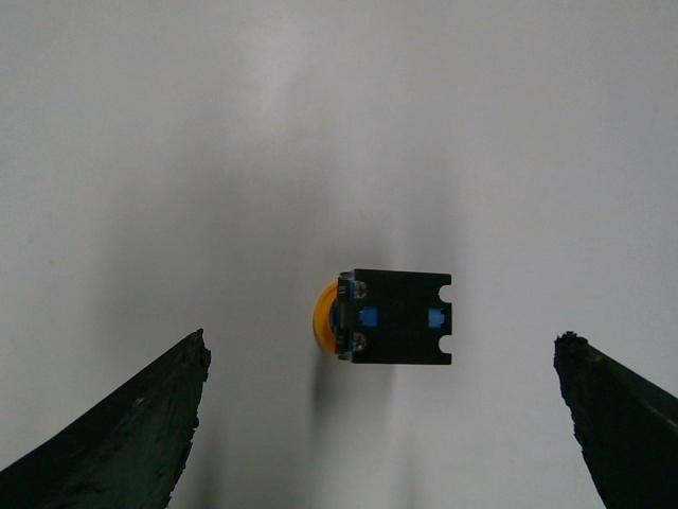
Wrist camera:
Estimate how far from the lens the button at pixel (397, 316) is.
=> 0.133 meters
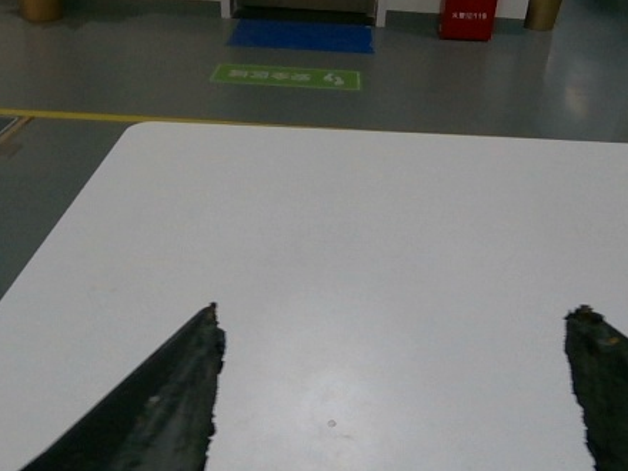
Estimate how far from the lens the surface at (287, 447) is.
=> 0.336 meters
